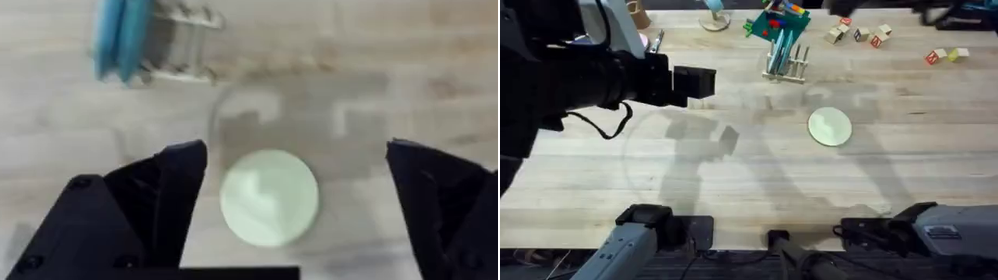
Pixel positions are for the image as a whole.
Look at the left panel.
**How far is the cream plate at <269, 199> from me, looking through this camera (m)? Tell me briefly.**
The estimated depth of the cream plate at <269, 199> from the camera is 0.473 m.

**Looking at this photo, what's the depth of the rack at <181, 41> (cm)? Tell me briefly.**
From the viewpoint of this photo, the rack at <181, 41> is 46.9 cm away.

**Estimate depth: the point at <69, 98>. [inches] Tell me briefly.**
The point at <69, 98> is at a depth of 18.5 in.

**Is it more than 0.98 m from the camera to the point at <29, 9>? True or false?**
false

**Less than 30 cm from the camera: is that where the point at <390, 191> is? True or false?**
false

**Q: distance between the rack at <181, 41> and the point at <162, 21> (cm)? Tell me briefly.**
The rack at <181, 41> and the point at <162, 21> sit about 3.3 cm from each other.

